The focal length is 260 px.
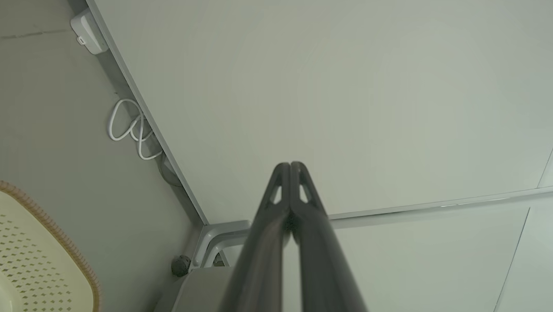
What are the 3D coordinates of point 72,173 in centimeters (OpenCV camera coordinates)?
(-45.3, 4.0, 58.7)

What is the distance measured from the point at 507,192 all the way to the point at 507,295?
2.026 ft

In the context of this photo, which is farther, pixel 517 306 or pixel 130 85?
pixel 517 306

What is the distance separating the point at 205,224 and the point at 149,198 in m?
0.259

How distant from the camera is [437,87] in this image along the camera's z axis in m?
0.629

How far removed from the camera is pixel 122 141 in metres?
0.742

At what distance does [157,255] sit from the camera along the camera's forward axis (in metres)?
0.810

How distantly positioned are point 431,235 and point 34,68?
1.242 meters

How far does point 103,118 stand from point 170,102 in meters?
0.172

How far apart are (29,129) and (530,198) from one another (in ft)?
4.493

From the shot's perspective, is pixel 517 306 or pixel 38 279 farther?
pixel 517 306

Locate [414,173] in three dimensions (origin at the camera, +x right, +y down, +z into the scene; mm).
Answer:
(444, 56, 779)

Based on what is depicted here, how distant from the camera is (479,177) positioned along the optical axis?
2.493 feet

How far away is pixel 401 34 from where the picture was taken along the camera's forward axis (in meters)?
0.574

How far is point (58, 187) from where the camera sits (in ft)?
1.810

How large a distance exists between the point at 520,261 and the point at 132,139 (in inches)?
58.33

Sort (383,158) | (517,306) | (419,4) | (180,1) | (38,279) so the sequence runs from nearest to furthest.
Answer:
(38,279)
(419,4)
(180,1)
(383,158)
(517,306)

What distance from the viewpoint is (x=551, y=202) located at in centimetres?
74.0

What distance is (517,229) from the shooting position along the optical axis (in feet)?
2.754

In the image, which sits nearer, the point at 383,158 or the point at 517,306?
the point at 383,158

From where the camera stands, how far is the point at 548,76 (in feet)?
1.876

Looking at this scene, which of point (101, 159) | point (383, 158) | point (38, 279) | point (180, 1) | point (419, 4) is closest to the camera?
point (38, 279)

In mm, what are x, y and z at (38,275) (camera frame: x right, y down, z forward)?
(-381, 192, 415)
